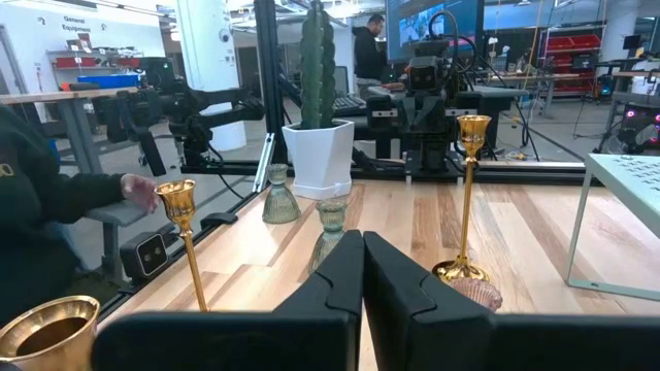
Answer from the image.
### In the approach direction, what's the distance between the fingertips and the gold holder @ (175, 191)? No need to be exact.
Around 0.16m to go.

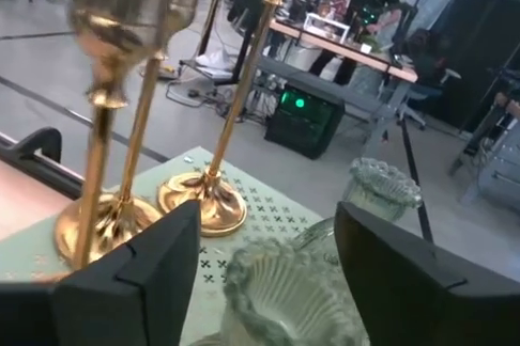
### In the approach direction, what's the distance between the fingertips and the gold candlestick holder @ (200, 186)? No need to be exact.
Around 0.13m to go.

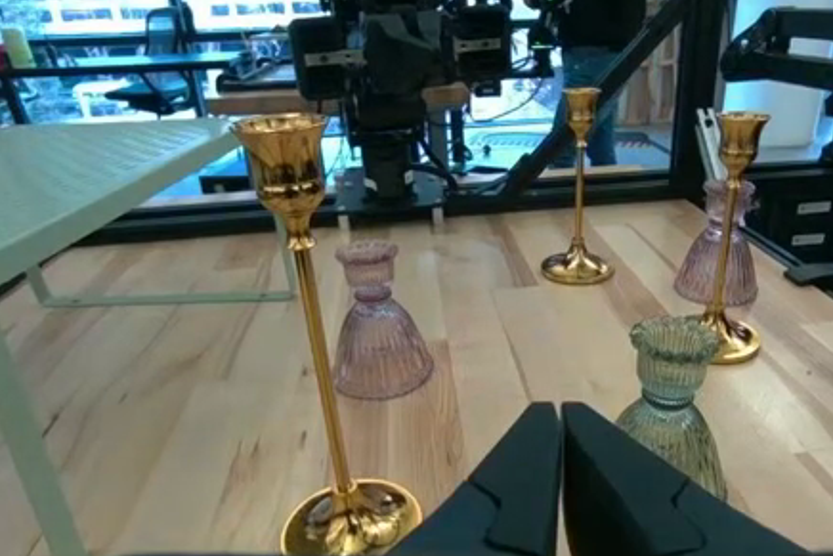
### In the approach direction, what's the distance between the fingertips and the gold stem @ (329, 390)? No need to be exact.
Around 0.14m to go.

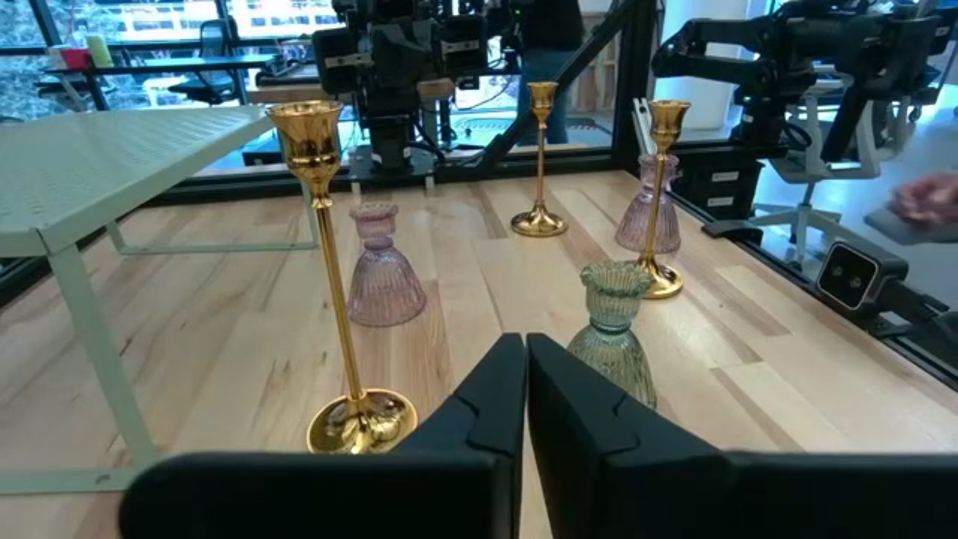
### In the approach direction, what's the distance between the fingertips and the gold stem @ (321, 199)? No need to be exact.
Around 0.14m to go.

